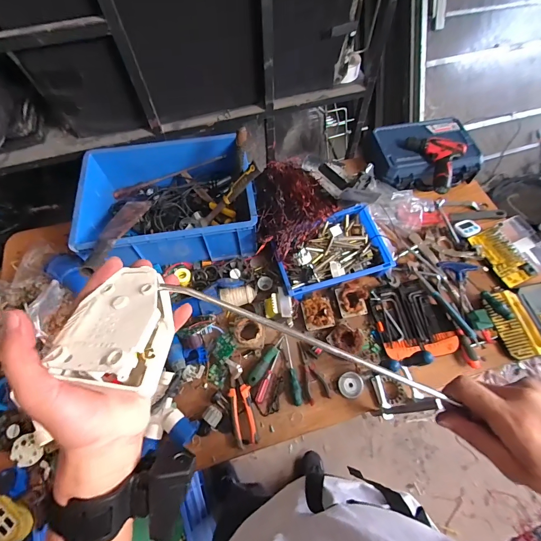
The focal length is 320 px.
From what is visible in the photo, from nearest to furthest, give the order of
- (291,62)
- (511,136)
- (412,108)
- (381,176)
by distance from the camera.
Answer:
(291,62) → (381,176) → (412,108) → (511,136)

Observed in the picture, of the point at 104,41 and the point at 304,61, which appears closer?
the point at 104,41

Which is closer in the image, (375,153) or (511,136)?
(375,153)

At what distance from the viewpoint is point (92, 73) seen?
0.840 metres

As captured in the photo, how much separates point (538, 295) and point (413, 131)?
66.4cm

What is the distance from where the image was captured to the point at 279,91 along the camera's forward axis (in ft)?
3.429

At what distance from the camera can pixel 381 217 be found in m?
1.042

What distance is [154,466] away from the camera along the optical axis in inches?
10.25

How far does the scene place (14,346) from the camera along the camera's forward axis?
0.208 m

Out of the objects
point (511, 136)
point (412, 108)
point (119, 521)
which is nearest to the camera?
point (119, 521)

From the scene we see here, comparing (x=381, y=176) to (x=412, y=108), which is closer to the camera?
(x=381, y=176)

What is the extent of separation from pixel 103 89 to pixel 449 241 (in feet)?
3.719

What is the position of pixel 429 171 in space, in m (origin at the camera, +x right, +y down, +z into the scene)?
(0.536, -0.337, 1.051)

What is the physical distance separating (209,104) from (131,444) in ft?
3.231

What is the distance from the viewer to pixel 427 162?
3.435ft

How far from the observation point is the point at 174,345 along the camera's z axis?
0.829 meters

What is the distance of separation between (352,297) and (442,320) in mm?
258

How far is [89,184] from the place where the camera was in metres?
0.940

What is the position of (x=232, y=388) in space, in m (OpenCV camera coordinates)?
(-0.096, 0.296, 0.834)

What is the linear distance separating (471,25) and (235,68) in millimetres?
1479

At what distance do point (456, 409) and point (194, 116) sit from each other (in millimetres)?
1031

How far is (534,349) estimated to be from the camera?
894mm

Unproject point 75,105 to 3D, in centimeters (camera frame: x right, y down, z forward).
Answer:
(-56.3, -48.0, 91.4)
